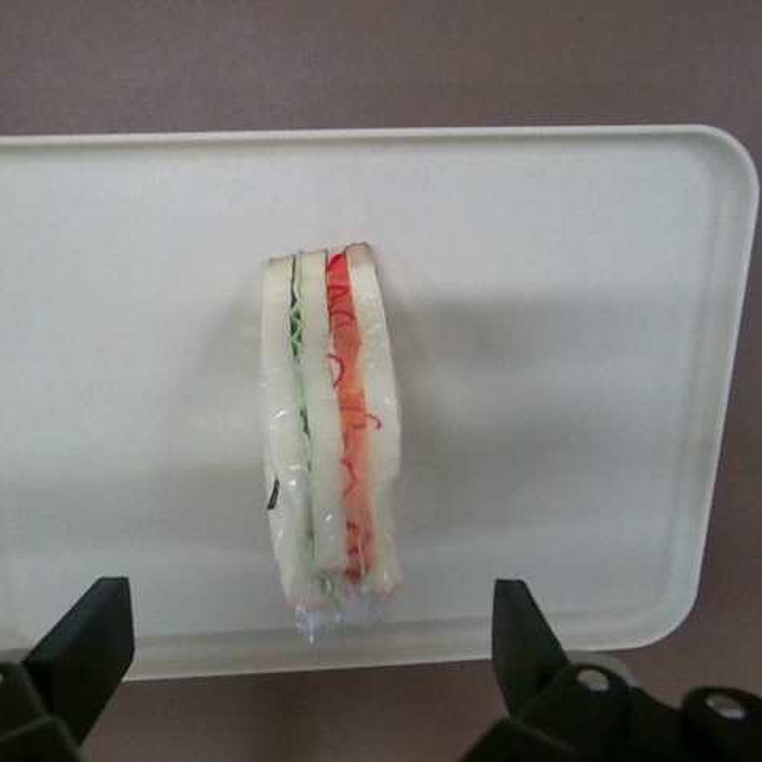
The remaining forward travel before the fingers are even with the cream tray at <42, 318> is 12.1 centimeters.
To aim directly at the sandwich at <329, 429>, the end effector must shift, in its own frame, up.
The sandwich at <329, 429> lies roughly 7.0 centimeters from the fingertips.
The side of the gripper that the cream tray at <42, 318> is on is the left.
